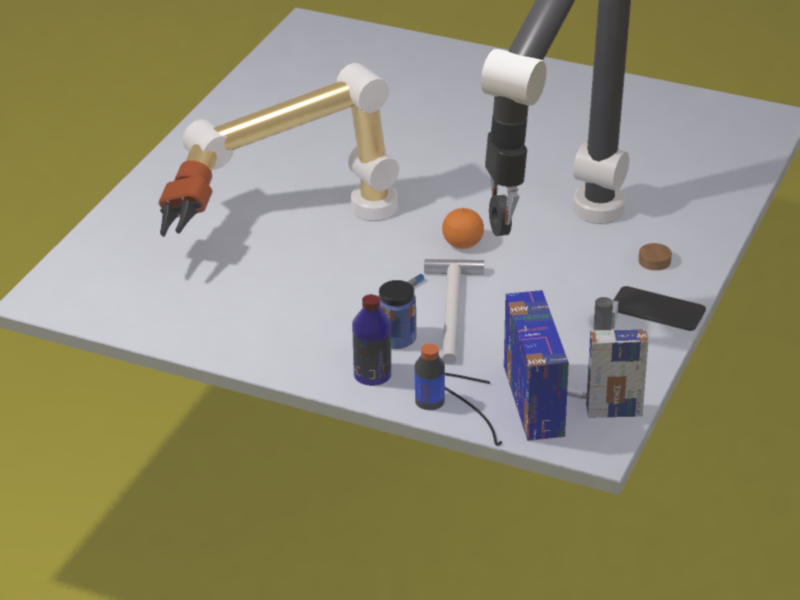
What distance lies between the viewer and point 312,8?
6062 mm

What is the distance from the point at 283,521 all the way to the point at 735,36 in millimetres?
2421

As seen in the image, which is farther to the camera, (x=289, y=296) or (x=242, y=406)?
(x=242, y=406)

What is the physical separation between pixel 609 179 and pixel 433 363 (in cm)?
64.1

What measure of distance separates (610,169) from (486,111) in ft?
1.597

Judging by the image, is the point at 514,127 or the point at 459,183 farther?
the point at 459,183

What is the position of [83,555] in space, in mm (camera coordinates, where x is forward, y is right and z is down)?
(4134, -650, 525)

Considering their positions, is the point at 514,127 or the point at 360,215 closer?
the point at 514,127

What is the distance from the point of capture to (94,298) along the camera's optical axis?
365.0 cm

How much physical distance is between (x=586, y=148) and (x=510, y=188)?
0.492 meters

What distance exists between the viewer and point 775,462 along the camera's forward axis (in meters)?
4.348

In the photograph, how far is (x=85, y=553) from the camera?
13.579 feet

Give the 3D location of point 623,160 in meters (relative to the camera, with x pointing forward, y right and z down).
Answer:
(3.786, 0.420, -0.262)

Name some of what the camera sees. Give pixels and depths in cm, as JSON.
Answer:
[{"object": "box", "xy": [535, 365], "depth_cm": 322.2}]

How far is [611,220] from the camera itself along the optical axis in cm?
382.6

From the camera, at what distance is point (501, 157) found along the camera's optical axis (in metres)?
3.317

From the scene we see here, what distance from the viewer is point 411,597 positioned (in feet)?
13.207

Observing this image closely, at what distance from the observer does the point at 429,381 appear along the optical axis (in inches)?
131.64
